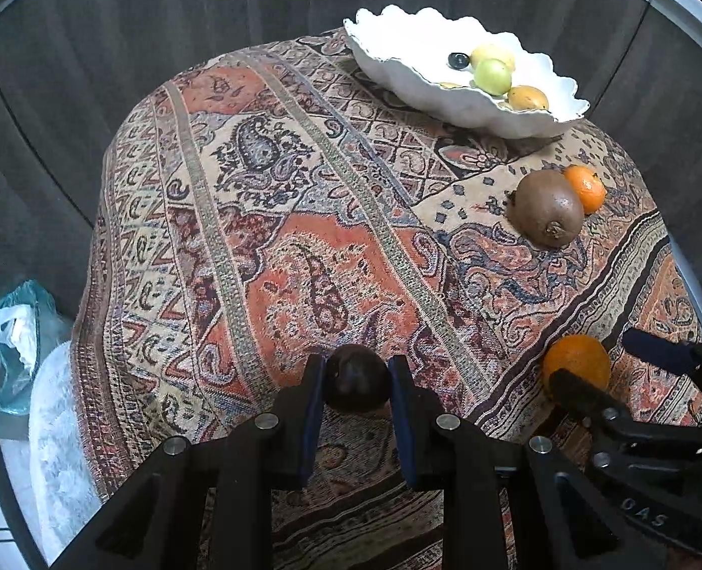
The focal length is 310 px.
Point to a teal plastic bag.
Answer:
(4, 346)

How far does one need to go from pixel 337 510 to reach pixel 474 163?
27.3 cm

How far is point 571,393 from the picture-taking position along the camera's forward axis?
11.4 cm

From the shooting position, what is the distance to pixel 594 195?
20.3 cm

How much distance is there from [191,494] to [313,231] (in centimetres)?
16.3

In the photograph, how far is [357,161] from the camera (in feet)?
0.740

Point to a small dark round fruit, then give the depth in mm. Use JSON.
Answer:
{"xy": [358, 385], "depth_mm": 105}

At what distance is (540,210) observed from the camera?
17.8 centimetres

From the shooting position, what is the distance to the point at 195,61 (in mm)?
342

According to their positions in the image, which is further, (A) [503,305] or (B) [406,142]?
(B) [406,142]

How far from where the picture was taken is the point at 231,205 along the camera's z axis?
0.648ft

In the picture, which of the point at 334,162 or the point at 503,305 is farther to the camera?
the point at 334,162

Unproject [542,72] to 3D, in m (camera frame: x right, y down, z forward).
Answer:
(0.253, -0.284, 0.279)

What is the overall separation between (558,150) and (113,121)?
628 millimetres

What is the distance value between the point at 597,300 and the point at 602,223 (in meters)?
0.099

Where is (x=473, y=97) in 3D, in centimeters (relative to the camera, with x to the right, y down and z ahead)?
(9.2, -14.2, 18.8)

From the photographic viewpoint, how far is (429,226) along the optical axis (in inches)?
8.03

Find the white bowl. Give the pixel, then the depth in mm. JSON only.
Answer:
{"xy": [466, 96], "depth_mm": 191}

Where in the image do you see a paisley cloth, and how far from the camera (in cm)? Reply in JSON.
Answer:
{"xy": [310, 226], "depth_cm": 19.4}

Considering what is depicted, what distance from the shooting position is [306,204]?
0.201 m

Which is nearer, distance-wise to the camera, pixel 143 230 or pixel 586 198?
pixel 143 230
